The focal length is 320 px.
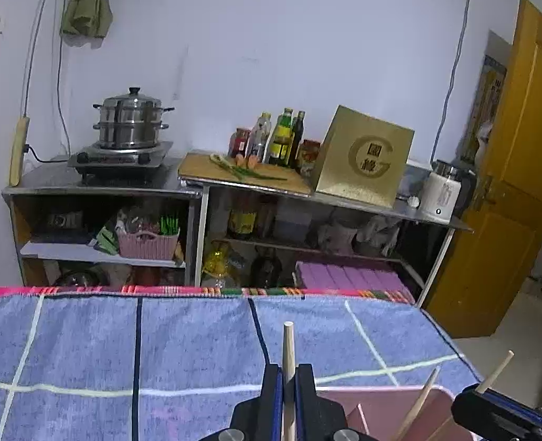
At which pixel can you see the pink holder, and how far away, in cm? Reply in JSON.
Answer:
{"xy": [420, 427], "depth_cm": 19.8}

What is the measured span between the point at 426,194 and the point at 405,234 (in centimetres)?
44.9

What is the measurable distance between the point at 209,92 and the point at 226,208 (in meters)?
0.530

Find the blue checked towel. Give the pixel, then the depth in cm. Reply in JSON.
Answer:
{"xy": [84, 352], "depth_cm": 31.9}

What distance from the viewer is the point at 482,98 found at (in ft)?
4.725

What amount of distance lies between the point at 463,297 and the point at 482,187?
0.626 metres

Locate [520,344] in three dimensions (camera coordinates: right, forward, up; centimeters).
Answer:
(181.7, 169.6, -79.5)

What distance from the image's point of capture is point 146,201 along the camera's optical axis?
108.1cm

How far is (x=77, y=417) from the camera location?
0.786 feet

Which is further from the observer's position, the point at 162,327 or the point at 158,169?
the point at 158,169

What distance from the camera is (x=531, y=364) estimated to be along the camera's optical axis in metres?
1.501

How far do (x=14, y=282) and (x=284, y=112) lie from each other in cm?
132.3

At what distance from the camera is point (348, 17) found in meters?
1.268

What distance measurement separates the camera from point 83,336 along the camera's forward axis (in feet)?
1.120

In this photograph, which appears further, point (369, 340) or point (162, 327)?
point (369, 340)

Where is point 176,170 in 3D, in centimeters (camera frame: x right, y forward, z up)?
(-35.2, 116.5, 19.8)

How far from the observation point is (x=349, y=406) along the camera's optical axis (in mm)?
192

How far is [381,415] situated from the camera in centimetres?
19.5

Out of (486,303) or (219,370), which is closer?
(219,370)
